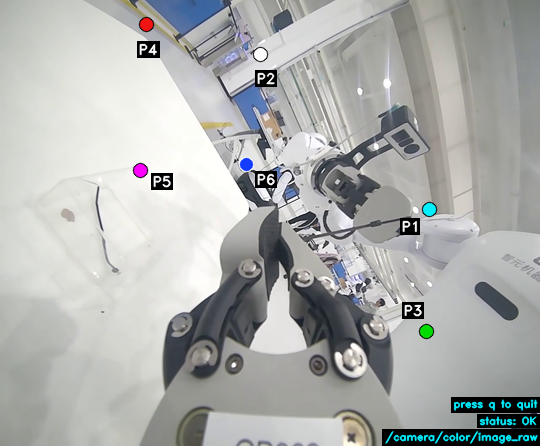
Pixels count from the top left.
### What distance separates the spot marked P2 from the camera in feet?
13.7

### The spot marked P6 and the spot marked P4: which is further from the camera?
spot marked P6

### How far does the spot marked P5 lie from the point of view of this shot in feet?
1.0

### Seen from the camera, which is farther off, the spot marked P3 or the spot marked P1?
spot marked P1

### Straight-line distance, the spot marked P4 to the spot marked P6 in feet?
7.7

